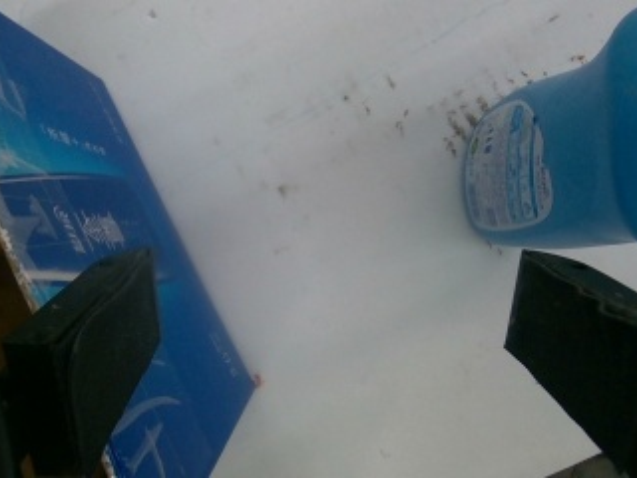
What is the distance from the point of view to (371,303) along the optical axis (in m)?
0.301

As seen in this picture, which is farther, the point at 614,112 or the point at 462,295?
the point at 462,295

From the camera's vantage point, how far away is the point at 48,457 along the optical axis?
0.201 ft

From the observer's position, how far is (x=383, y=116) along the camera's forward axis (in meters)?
0.297

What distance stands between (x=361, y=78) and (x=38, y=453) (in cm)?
28.3

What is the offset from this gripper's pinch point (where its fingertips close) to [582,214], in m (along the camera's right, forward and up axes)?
(0.096, 0.052, 0.017)

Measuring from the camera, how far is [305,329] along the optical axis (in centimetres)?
30.2

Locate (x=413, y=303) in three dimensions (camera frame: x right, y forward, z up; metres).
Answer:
(0.064, 0.301, -0.044)

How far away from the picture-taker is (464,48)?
0.967 ft

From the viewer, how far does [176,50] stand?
0.297 m

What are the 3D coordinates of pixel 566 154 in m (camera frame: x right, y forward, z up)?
(0.094, 0.170, 0.032)

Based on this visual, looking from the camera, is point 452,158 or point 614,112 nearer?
point 614,112

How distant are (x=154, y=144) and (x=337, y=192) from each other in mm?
134

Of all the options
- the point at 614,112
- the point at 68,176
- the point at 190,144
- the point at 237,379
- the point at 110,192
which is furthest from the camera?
the point at 190,144

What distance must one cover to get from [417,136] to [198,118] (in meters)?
0.151

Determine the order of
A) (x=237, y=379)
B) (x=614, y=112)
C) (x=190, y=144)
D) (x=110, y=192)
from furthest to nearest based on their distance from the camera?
(x=190, y=144)
(x=237, y=379)
(x=110, y=192)
(x=614, y=112)

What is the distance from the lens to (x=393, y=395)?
30.3cm

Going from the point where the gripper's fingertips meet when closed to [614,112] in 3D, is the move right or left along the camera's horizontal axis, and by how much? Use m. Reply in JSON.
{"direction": "right", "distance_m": 0.091}

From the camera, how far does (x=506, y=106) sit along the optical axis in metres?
0.239

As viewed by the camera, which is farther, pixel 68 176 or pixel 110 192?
pixel 110 192

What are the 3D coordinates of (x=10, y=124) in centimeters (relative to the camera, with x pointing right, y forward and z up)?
(-12.3, 16.3, 4.6)

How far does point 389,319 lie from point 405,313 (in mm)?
12

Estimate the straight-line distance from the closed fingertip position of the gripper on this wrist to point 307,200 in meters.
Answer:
0.188

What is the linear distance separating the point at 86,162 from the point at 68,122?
0.92 inches

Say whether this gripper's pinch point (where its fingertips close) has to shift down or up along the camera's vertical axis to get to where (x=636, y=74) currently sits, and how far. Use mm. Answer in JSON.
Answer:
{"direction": "up", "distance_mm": 58}

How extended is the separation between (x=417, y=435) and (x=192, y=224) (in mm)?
215

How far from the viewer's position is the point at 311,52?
0.296 meters
